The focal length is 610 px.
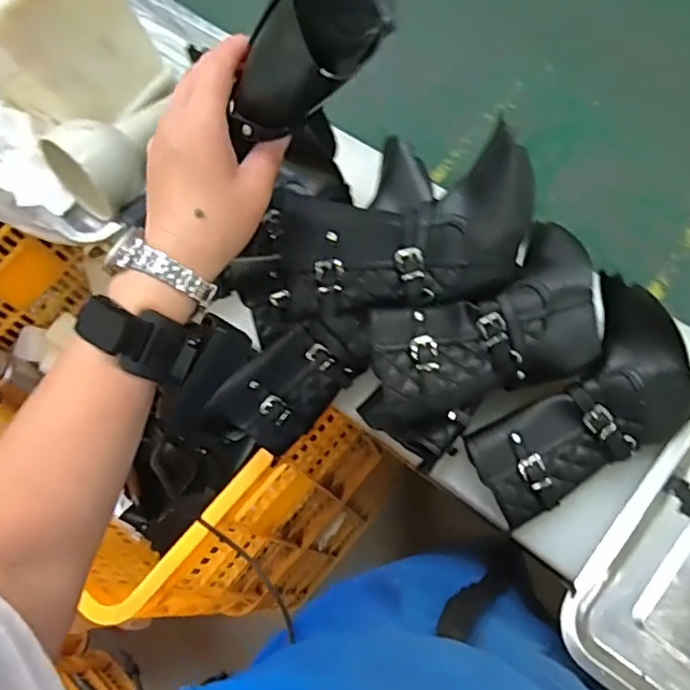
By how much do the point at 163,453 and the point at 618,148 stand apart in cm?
71.1

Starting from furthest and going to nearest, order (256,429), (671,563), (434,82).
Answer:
(434,82) → (256,429) → (671,563)

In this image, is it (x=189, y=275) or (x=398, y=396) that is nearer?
(x=189, y=275)

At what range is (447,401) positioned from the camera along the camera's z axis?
49.2cm

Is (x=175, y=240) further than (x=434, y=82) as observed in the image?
No

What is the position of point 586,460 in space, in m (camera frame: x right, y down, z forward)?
(0.199, 0.097, 0.482)

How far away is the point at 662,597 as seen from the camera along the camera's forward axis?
1.463 ft

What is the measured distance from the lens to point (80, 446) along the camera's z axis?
1.079ft

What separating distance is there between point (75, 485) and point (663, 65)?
72.4 cm

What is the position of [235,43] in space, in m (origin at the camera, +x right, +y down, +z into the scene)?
(-0.057, -0.161, 0.365)

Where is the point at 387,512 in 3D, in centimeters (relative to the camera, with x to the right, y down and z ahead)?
(9.4, 36.3, 127.2)

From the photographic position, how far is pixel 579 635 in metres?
0.435

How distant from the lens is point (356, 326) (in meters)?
0.538

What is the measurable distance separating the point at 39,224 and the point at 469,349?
0.468m

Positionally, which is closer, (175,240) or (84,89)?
(175,240)

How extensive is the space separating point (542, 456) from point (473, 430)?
59mm

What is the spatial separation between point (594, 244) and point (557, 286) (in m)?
0.168

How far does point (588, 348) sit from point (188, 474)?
56.9cm

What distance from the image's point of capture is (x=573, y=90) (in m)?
0.686

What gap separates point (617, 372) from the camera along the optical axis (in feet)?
1.543

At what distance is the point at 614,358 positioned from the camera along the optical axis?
18.75 inches

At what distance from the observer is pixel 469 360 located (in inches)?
19.15

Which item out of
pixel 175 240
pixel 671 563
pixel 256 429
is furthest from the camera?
pixel 256 429
